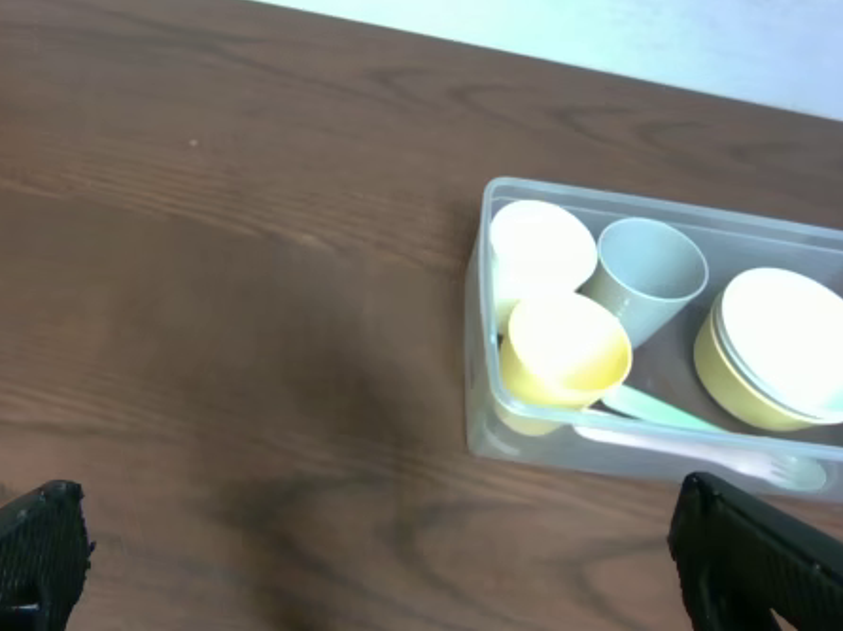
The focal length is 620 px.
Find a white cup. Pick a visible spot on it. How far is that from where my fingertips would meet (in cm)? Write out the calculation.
Where the fingertips would meet: pixel (361, 508), depth ≈ 9.5 cm
White cup: pixel (545, 250), depth ≈ 42.4 cm
Ahead = object depth − fingertip depth = 42.4 − 9.5 = 32.9 cm
Right of the fingertips ≈ 12.4 cm
Down from the fingertips ≈ -6.2 cm
Straight-line distance = √(ahead² + right² + down²) = √(32.9² + 12.4² + (-6.2)²) = 35.7 cm
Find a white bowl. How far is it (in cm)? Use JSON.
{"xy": [802, 346], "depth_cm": 44.7}
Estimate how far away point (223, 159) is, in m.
0.555
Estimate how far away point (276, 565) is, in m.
0.363
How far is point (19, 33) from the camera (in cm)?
62.4
